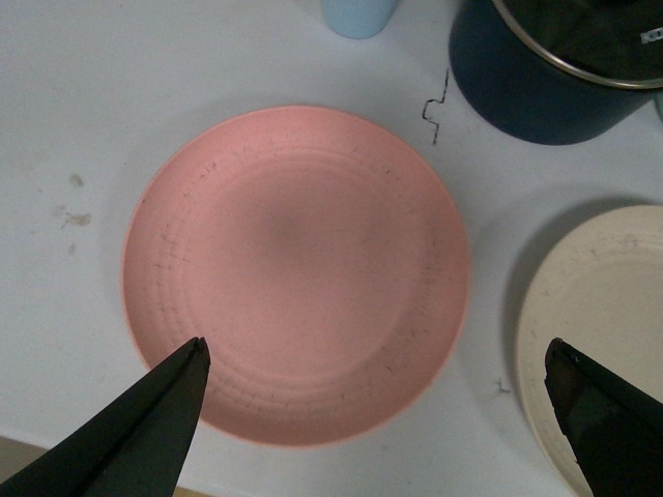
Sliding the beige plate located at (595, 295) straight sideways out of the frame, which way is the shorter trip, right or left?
right
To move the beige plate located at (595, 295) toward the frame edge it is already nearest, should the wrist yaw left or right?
left
